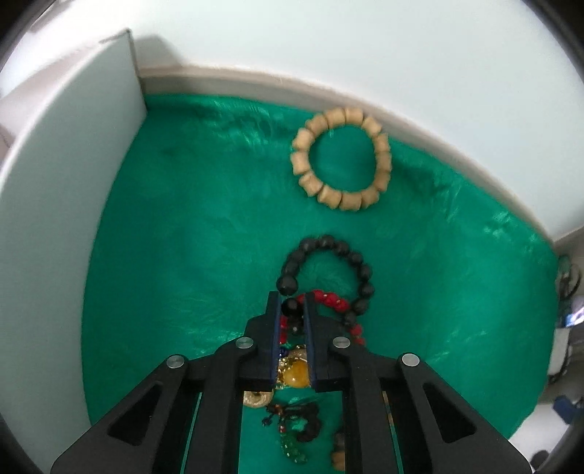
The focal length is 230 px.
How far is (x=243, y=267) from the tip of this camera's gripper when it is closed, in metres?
0.039

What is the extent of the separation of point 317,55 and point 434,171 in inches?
6.31

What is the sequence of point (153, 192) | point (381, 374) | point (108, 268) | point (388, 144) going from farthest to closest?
point (388, 144)
point (153, 192)
point (108, 268)
point (381, 374)

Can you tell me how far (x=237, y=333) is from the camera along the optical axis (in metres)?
0.133

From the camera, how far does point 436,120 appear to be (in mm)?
166

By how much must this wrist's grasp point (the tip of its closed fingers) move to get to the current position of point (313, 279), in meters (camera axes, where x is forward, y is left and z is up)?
(0.026, -0.017, 0.008)

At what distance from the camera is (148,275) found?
0.130 m

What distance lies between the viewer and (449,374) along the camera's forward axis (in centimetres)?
15.6

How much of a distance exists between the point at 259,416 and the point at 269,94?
24.6 centimetres

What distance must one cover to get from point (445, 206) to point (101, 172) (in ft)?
1.071

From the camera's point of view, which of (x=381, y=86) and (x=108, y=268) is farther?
(x=381, y=86)

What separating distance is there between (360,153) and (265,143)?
0.272ft

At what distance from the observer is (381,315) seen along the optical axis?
0.160m

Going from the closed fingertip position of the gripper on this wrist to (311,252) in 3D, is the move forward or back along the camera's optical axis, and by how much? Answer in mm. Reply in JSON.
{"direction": "forward", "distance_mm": 27}

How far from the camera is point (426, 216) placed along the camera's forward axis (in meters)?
0.201

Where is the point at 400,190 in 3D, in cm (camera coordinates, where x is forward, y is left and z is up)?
(19.7, -10.8, 5.0)

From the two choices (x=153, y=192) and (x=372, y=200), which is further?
(x=372, y=200)

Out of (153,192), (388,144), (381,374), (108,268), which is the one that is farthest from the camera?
(388,144)

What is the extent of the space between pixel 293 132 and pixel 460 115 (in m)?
0.172

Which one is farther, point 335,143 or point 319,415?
point 335,143

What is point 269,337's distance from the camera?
0.084 metres

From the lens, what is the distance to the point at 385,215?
18.8 centimetres

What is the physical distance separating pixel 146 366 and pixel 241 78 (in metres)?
0.228

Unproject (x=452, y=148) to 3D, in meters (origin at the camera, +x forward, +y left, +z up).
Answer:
(0.189, -0.182, 0.105)

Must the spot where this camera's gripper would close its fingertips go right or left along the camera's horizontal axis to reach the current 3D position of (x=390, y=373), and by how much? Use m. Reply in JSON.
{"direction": "right", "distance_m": 0.036}

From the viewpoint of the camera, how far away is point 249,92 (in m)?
0.159

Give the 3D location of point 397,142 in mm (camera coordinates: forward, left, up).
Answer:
(184, -103, 95)
